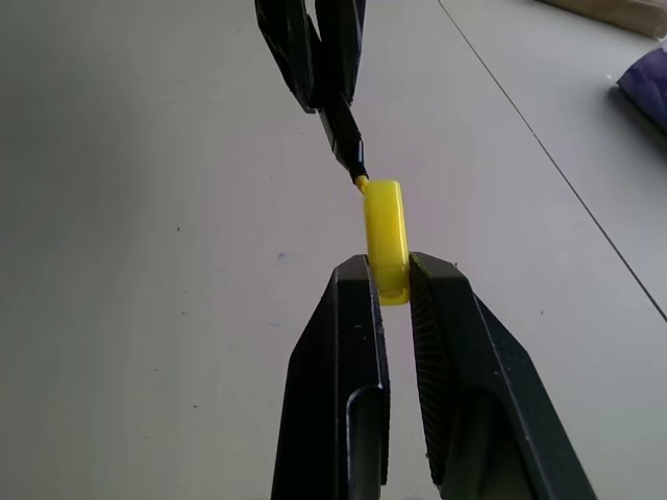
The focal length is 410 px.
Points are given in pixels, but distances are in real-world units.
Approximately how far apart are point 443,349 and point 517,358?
0.038ft

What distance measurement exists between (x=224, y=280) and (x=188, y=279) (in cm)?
1.8

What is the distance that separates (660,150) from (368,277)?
1.339ft

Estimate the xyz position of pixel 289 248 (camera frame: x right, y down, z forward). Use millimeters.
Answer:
(-21, 0, 223)

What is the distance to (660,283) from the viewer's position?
10.18 inches

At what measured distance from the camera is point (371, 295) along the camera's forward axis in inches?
2.91

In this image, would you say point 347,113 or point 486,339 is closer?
point 486,339

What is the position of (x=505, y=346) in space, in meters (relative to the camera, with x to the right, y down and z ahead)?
(0.028, 0.015, 0.065)

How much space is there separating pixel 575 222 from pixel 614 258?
0.110ft

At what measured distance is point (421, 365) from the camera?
0.256 ft

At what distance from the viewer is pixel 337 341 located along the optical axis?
65 millimetres

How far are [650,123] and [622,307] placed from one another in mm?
246

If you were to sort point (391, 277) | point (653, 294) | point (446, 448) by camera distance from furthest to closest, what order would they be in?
1. point (653, 294)
2. point (391, 277)
3. point (446, 448)

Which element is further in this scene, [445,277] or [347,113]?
[347,113]

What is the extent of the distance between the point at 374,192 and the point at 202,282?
0.13m

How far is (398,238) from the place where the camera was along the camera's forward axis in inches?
3.91

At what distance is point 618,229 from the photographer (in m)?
0.28

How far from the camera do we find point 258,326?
0.19m

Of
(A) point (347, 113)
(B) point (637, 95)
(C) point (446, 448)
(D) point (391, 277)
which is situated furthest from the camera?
(B) point (637, 95)

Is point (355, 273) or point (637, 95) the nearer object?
point (355, 273)

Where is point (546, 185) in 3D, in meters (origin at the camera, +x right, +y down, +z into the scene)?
(0.161, -0.047, 0.301)

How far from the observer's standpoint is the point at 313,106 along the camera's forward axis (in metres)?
0.15

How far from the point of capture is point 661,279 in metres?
0.26
